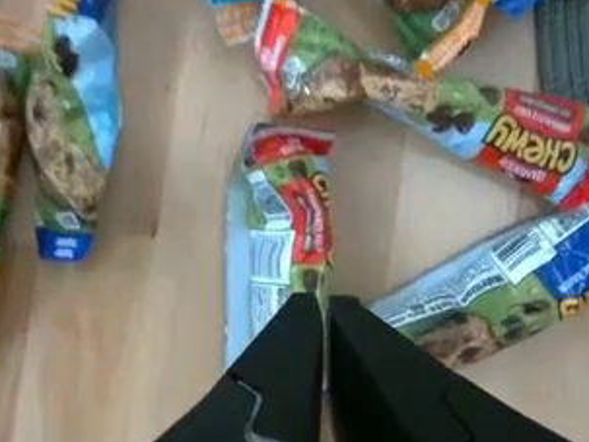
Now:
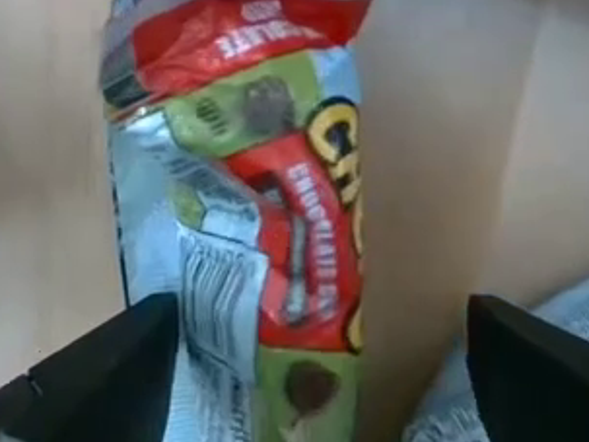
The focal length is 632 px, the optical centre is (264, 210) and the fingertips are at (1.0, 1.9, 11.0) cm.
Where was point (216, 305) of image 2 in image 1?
[271, 257]
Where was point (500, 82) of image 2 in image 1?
[389, 178]
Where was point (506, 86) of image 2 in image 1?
[392, 180]
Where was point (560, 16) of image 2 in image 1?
[412, 151]
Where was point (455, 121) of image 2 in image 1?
[371, 194]
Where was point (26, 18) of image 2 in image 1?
[193, 144]
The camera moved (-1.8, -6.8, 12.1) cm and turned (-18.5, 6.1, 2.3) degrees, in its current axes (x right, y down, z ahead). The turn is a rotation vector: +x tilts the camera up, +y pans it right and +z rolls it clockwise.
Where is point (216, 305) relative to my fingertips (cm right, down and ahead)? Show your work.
Match in image 1: (271, 257)
Lens distortion: small
With the camera's turn undone = (271, 257) rotated by (18.5, -6.1, -2.3) degrees = (200, 50)
Parallax in y = 50 - 305 = -255 px
Pixels from centre = 50 - 210 = -160 px
Depth = (focal length × move down - pixels from centre × move ahead) / parallax = (632 × (-6.8) - (-160) × 12.1) / (-255) = (-4297.6 - (-1936)) / (-255) = -2361.6 / (-255) = 9.3 cm
Right of the camera = (x - centre x) × depth / focal length = (216 - 264) × 9.3 / 632 = -0.7 cm
Down from the camera = (y - centre y) × depth / focal length = (305 - 210) × 9.3 / 632 = 1.4 cm
Offset = (right, down, depth) - fingertips = (-0.7, 1.4, 9.3) - (1.0, 1.9, 11.0) = (-1.7, -0.5, -1.7) cm
Between the fingers? maybe
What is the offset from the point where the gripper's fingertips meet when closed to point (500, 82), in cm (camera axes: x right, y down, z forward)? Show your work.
Match in image 1: (389, 178)
Lens distortion: small
With the camera's turn undone = (389, 178) rotated by (18.5, -6.1, -2.3) degrees = (320, -40)
Parallax in x = 320 - 500 = -180 px
Pixels from centre = 320 - 264 = 56 px
Depth = (focal length × move right - pixels from centre × move ahead) / parallax = (632 × (-1.8) - 56 × 12.1) / (-180) = (-1137.6 - 677.6) / (-180) = -1815.2 / (-180) = 10.1 cm
Right of the camera = (x - centre x) × depth / focal length = (500 - 264) × 10.1 / 632 = 3.8 cm
Down from the camera = (y - centre y) × depth / focal length = (82 - 210) × 10.1 / 632 = -2.0 cm
Offset = (right, down, depth) - fingertips = (3.8, -2.0, 10.1) - (1.0, 1.9, 11.0) = (2.8, -3.9, -0.9) cm
Between the fingers? no
